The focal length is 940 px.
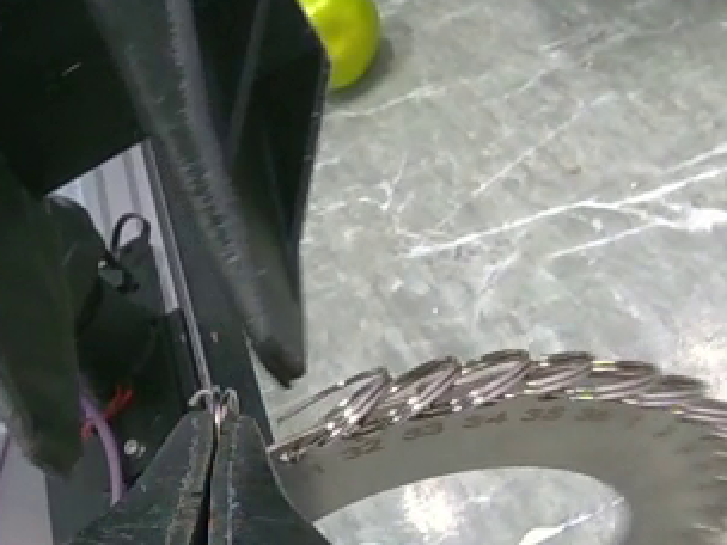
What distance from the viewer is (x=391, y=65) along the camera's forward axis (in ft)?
2.247

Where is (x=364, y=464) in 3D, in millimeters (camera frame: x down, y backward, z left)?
(32, -156, 0)

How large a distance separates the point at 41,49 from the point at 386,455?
0.352 feet

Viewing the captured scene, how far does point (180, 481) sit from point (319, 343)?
466 millimetres

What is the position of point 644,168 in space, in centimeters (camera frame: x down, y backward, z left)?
(-5.6, -53.5, -15.1)

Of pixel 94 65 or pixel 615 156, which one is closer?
pixel 94 65

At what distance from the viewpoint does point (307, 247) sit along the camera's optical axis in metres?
0.623

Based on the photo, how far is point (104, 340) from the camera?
592 mm

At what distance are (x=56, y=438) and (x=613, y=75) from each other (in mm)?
487

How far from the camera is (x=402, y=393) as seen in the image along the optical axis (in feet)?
0.504

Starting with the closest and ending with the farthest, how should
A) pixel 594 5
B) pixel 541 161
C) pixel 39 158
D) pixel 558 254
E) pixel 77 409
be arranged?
pixel 77 409
pixel 39 158
pixel 558 254
pixel 541 161
pixel 594 5

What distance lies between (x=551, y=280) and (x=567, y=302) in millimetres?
18

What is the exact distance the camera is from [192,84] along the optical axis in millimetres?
148

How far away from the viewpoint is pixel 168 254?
68.6 cm

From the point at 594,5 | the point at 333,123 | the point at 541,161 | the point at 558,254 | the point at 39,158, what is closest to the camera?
the point at 39,158

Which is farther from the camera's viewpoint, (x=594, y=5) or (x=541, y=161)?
(x=594, y=5)

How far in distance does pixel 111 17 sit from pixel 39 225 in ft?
0.232

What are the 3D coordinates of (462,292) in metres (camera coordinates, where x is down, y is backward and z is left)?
(0.012, -0.544, -0.055)

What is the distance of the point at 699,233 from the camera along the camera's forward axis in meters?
0.498

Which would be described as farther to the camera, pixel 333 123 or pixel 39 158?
pixel 333 123

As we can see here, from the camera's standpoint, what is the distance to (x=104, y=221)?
0.747 m

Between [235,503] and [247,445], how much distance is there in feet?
0.074

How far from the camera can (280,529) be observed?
0.309ft
